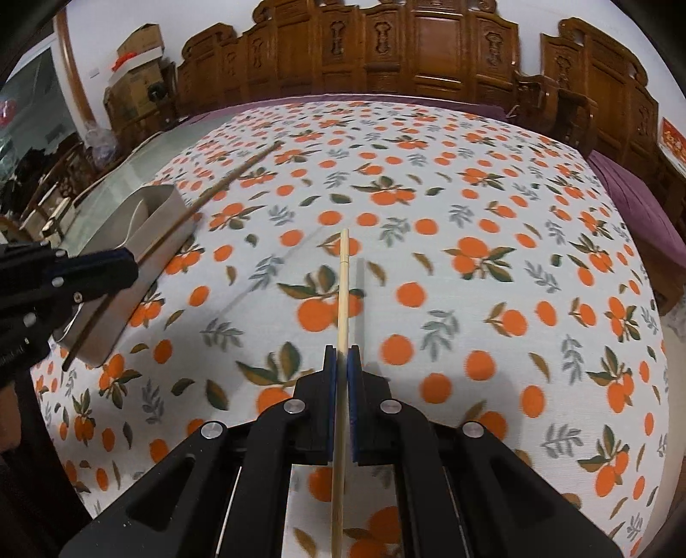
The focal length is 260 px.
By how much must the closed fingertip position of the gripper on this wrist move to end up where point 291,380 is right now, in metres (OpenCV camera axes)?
(-0.031, 0.019, 0.023)

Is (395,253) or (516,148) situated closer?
(395,253)

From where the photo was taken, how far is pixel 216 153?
1.310ft

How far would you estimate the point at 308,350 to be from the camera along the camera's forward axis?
0.16 meters

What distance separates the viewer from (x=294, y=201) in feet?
0.85

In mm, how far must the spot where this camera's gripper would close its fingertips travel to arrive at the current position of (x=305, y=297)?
71

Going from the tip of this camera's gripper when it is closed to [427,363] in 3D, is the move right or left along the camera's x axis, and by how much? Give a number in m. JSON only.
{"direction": "right", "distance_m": 0.051}

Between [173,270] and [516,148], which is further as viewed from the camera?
[516,148]

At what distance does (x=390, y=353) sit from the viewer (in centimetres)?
15.6

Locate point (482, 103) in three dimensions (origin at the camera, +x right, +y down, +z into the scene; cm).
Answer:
(57.7, -76.4, 76.6)

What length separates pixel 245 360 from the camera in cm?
16.3

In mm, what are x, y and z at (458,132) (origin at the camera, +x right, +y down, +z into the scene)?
(192, -256, 346)

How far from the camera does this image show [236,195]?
287mm

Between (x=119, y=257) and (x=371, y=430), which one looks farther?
(x=119, y=257)

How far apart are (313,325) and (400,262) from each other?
0.264 ft

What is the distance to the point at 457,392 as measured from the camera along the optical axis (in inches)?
5.32

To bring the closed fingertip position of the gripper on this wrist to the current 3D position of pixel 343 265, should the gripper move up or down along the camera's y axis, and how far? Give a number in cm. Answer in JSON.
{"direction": "up", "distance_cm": 5.1}

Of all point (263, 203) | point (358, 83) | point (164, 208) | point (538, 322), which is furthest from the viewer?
point (358, 83)

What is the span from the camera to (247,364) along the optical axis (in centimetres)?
16.1

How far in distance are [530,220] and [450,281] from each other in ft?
0.44

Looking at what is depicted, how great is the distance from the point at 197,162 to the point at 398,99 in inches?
32.52

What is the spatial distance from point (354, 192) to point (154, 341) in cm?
23.5

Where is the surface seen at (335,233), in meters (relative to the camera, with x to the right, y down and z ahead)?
(-0.005, -0.048, 0.223)

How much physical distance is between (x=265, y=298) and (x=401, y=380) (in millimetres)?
113

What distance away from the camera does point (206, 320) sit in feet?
0.61

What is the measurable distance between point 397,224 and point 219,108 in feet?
5.67

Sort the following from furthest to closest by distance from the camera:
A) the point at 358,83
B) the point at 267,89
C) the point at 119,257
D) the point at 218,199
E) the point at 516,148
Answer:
1. the point at 267,89
2. the point at 358,83
3. the point at 516,148
4. the point at 218,199
5. the point at 119,257
